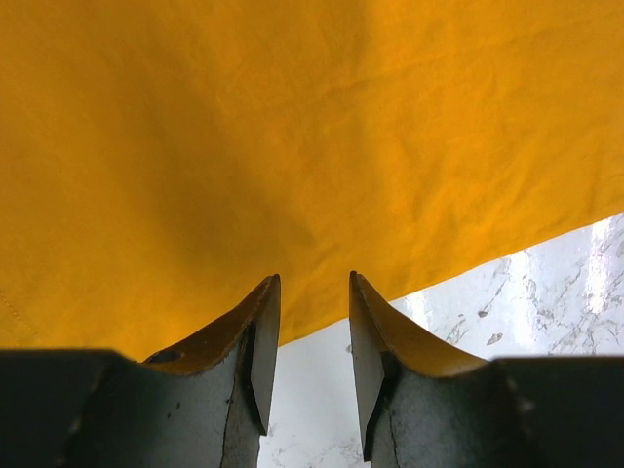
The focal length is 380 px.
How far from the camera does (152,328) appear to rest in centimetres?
17.2

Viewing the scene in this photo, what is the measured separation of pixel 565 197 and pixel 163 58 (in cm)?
19.5

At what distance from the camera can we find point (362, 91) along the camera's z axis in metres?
0.15

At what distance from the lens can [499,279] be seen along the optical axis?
0.693ft

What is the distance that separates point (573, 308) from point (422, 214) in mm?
138

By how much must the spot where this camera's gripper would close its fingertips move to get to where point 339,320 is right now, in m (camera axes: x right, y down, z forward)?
(0.013, 0.025, 0.048)

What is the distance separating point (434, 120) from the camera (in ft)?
0.52

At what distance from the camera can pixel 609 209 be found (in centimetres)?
20.4

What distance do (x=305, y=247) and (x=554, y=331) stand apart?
0.18 m

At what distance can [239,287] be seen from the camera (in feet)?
0.57

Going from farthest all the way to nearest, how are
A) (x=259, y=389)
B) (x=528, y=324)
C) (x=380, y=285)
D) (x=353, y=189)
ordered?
(x=528, y=324)
(x=380, y=285)
(x=353, y=189)
(x=259, y=389)

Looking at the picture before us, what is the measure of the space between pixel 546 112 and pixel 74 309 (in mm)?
223

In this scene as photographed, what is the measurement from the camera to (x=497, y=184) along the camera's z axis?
18.1 centimetres

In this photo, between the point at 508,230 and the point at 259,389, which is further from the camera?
the point at 508,230

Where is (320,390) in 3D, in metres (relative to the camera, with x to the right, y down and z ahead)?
(0.002, 0.088, 0.216)

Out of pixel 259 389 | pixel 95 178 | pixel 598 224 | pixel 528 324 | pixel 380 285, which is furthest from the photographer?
pixel 528 324

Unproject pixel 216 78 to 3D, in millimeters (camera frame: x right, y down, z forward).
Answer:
(-36, -56, 135)

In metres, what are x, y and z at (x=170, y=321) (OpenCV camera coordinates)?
(-0.067, 0.039, 0.172)

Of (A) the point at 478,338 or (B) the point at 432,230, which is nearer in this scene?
(B) the point at 432,230

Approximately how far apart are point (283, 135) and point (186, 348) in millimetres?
95

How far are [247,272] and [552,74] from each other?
0.519ft

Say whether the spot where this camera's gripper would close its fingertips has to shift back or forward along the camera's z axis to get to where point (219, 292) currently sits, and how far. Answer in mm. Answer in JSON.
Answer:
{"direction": "forward", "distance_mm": 23}

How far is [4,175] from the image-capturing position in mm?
133

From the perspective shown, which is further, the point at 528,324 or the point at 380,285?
the point at 528,324

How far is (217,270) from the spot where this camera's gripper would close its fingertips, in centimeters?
4.6

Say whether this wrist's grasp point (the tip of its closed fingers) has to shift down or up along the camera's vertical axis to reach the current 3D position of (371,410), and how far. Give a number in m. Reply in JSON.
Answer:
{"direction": "down", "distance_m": 0.022}

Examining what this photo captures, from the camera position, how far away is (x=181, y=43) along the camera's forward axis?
0.421 ft
